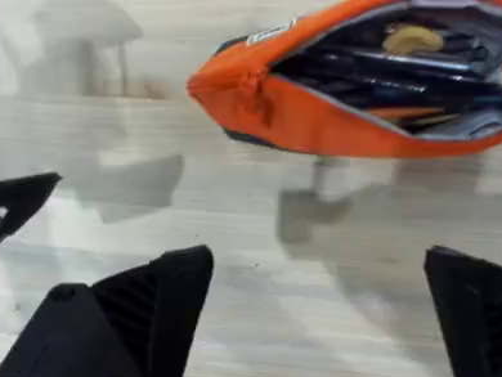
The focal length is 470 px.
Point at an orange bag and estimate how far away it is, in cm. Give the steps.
Pixel: (361, 77)
Endpoints: (189, 79), (498, 79)
Size in pixels = 498 - 189 = 309 px
Physical size: about 21.2 cm
Depth = focal length * physical size / size in pixels = 470 * 21.2 / 309 = 32.2 cm
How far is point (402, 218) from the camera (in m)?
0.381
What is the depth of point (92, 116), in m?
0.404
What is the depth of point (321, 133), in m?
0.313
